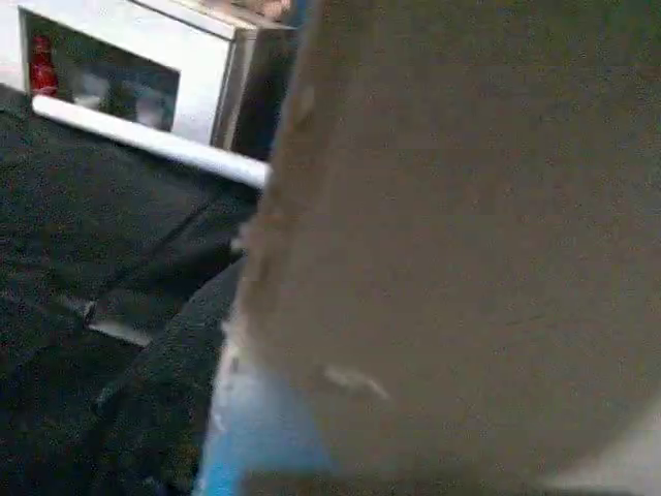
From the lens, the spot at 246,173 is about 53 centimeters away.
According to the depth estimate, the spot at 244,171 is 53 centimeters from the camera.
